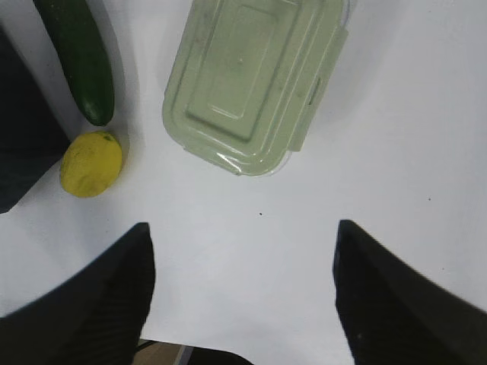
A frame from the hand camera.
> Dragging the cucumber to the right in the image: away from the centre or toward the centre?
toward the centre
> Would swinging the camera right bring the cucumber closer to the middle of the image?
no
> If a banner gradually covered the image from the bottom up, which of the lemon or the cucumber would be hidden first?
the lemon
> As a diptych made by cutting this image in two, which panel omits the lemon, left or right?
right
